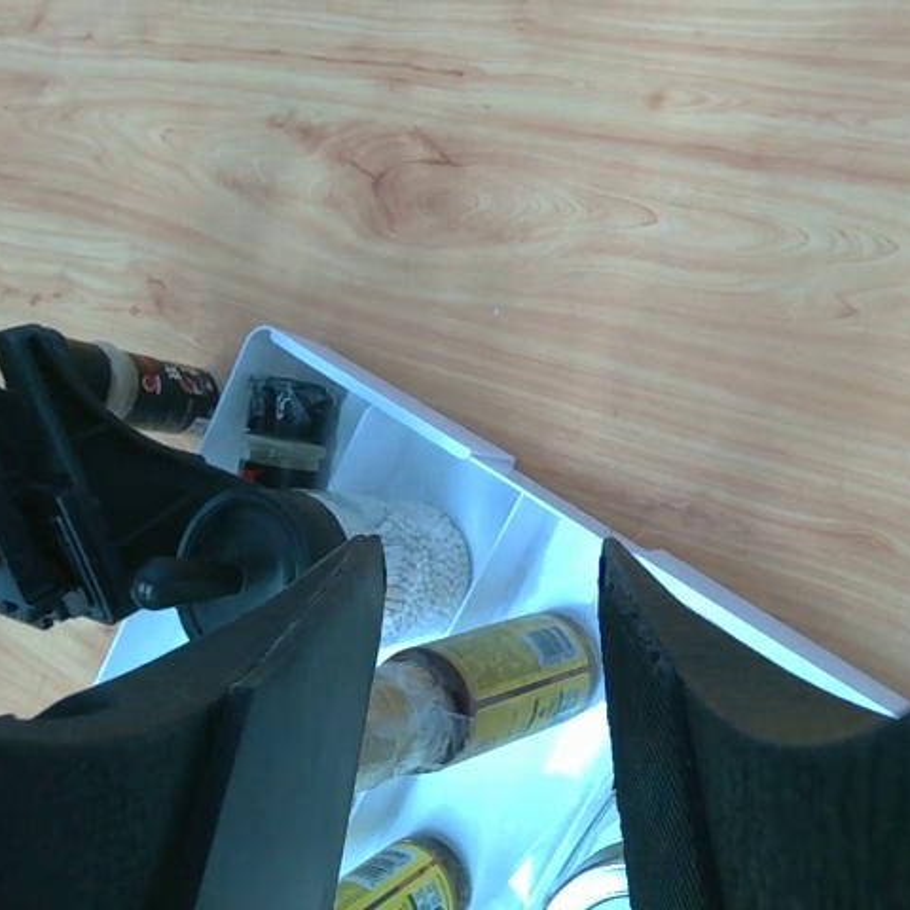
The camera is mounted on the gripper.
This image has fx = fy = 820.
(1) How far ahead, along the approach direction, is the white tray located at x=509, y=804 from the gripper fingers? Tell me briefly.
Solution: 2.6 cm forward.
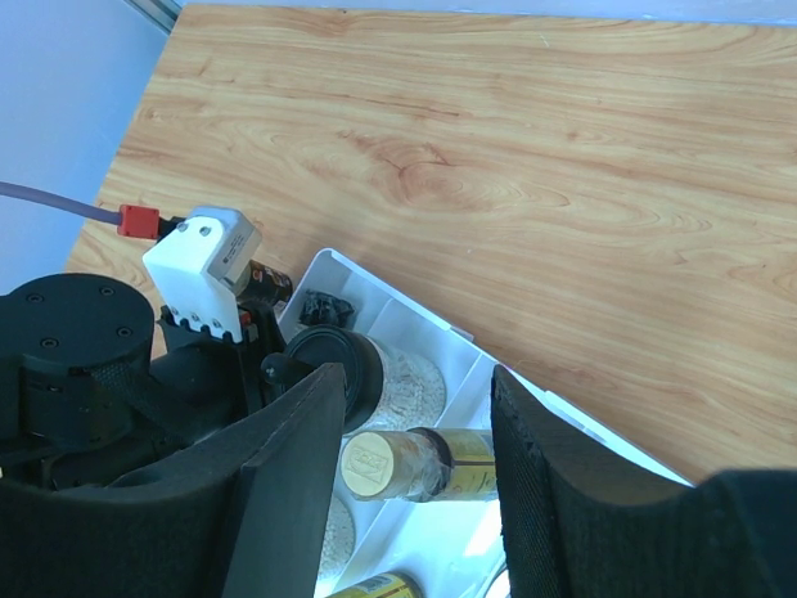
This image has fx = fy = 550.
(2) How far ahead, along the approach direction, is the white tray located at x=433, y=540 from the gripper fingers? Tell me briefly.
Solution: 3.9 cm forward.
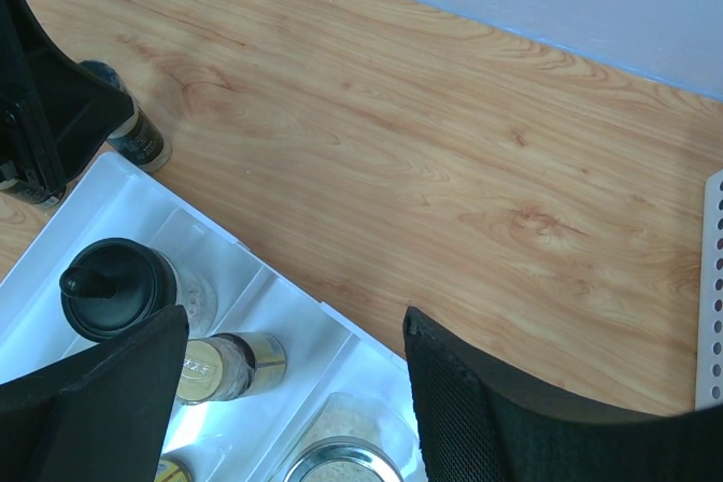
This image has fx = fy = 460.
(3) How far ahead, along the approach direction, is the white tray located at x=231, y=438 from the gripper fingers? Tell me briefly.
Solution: 3.9 cm forward.
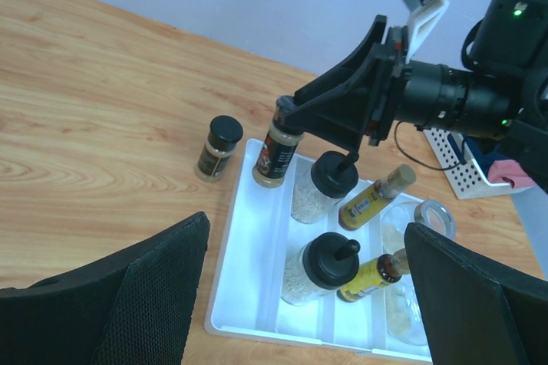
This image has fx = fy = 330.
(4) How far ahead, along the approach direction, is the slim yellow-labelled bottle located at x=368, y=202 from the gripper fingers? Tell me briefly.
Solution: 20.9 cm forward.
